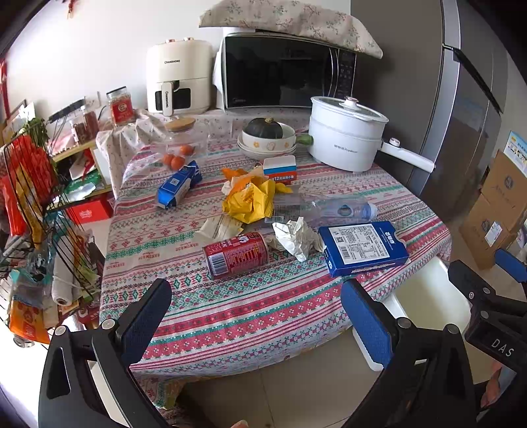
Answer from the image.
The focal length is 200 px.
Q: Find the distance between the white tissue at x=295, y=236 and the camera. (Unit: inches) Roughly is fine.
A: 11 inches
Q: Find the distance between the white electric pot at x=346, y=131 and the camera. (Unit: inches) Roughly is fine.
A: 17 inches
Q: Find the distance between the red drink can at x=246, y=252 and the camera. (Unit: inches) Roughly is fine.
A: 10 inches
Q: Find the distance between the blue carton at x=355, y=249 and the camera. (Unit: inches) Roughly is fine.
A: 12 inches
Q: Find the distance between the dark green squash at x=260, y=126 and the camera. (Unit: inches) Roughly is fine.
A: 19 inches
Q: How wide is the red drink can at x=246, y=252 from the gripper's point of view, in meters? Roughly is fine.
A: 0.05 meters
